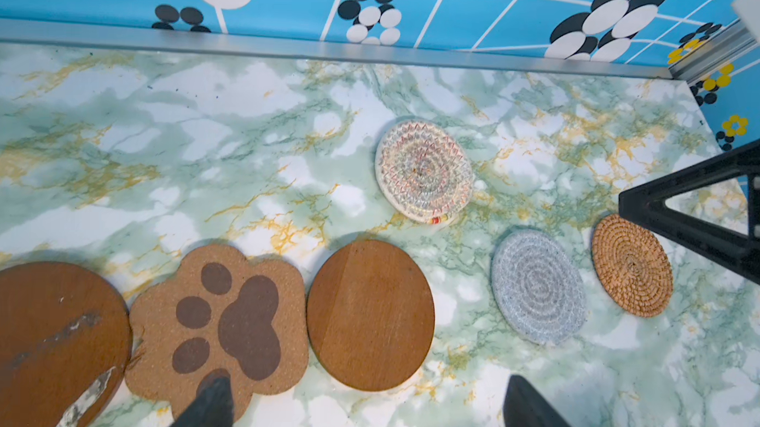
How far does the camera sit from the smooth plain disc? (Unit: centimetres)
30.1 centimeters.

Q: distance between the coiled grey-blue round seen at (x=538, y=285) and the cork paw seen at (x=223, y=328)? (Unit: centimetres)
29.1 centimeters.

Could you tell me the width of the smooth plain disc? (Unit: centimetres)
11.0 centimeters.

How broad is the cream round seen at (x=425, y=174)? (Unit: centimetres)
10.5 centimeters.

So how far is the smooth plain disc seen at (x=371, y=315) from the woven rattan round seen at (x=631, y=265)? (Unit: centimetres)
31.2 centimeters.

